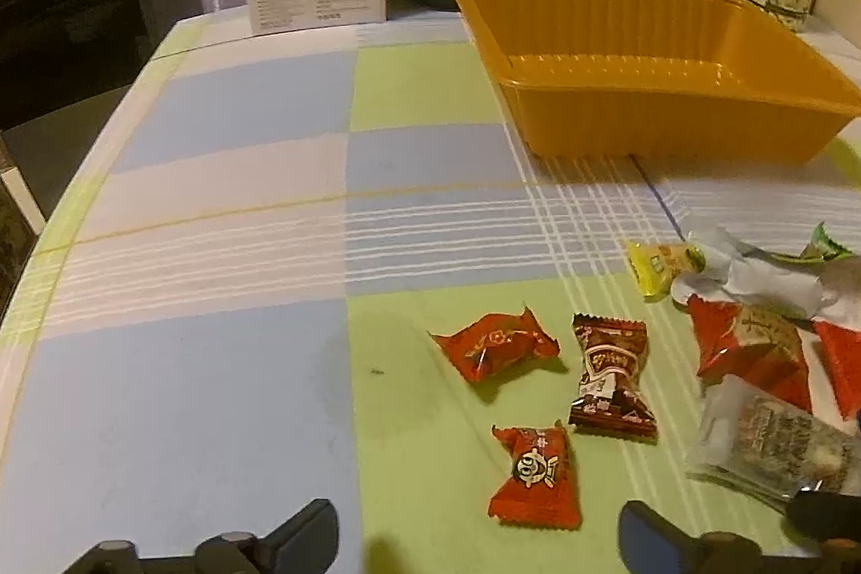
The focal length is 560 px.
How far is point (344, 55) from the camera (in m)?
0.40
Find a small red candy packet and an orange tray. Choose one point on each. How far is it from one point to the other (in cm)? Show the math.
Small red candy packet: at (539, 492), depth ~ 18.3 cm
Orange tray: at (598, 67), depth ~ 39.8 cm
Gap across the image ~ 29.4 cm
Depth gap = 39.8 - 18.3 = 21.5 cm
Straight-line distance = sqrt(gap across the image**2 + depth gap**2) = sqrt(29.4**2 + 21.5**2) = 36.4 cm
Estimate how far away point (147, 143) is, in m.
0.33
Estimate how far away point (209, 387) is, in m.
0.21
